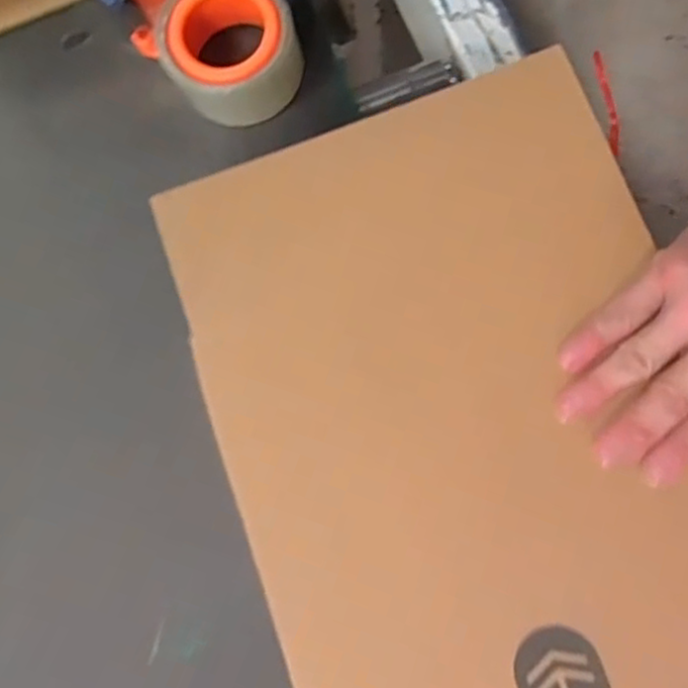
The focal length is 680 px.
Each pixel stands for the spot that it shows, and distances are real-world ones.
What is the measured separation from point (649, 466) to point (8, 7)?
53.1 centimetres

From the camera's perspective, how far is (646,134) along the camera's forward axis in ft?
4.208

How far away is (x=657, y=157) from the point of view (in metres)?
1.276

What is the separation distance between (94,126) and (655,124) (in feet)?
3.774

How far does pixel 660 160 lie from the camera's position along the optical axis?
1274 millimetres

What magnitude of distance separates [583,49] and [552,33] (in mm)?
72

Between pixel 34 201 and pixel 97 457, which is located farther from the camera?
pixel 97 457

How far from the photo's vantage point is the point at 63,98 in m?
0.500

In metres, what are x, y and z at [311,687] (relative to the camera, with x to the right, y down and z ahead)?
(-0.015, 0.164, 0.353)

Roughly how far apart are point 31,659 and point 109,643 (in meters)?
0.055

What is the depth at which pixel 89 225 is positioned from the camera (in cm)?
52.6

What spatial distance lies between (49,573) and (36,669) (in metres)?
0.071

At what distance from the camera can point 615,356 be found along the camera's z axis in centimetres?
33.4

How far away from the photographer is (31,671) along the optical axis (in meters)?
0.541

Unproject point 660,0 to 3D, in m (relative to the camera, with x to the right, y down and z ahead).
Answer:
(0.645, -0.701, 1.294)

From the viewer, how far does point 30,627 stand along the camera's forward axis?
56.0cm

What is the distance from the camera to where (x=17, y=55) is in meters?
0.497

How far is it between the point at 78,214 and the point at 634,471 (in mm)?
424

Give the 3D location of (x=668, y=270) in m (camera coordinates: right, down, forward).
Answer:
(0.160, -0.037, 0.326)
